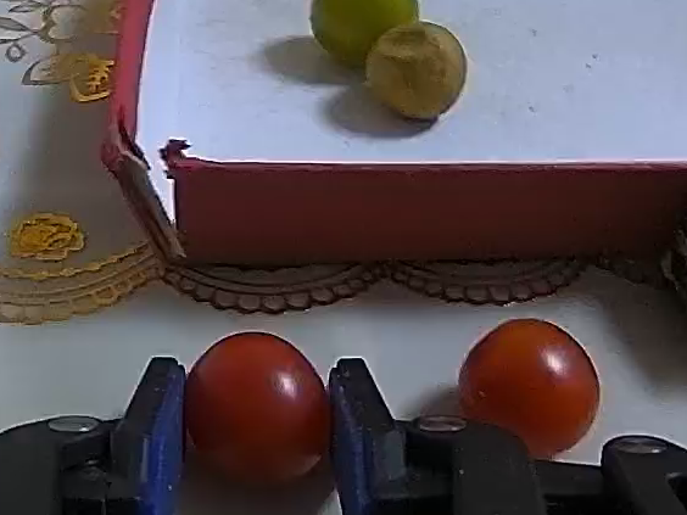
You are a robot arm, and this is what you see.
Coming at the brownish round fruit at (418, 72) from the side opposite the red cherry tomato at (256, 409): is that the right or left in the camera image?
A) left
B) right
B)
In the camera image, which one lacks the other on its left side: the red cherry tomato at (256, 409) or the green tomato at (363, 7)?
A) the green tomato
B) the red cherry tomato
B)
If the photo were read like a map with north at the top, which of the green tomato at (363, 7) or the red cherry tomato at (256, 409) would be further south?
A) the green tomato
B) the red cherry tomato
B)
